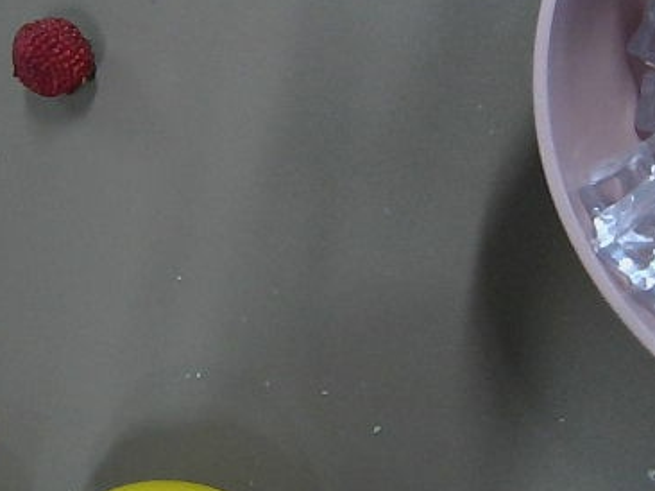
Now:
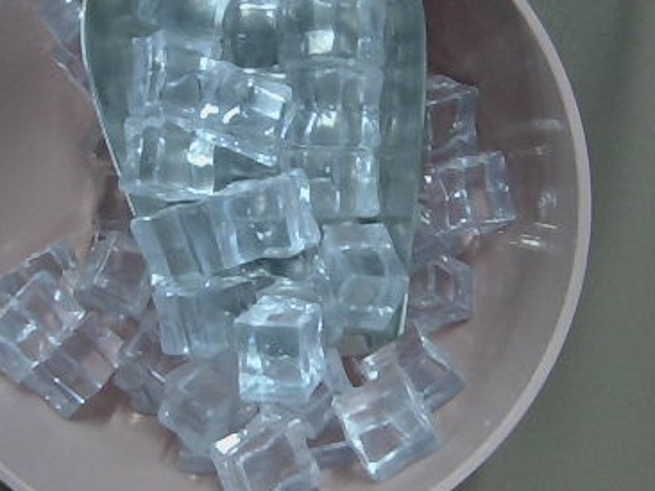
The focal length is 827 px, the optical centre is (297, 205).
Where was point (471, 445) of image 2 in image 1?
out of view
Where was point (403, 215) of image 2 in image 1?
out of view
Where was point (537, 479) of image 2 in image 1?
out of view
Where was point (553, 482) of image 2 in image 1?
out of view
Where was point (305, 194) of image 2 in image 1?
out of view
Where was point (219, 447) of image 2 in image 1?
out of view
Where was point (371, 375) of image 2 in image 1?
out of view
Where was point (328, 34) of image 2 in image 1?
out of view
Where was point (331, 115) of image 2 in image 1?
out of view
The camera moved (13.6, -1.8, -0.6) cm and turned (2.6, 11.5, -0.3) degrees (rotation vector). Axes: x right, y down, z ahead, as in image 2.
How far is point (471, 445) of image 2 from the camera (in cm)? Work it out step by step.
Same point in image 1: out of view, so can't triangulate
Depth ≈ 22.9 cm
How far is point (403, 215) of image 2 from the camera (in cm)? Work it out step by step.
Same point in image 1: out of view, so can't triangulate
Depth ≈ 24.1 cm
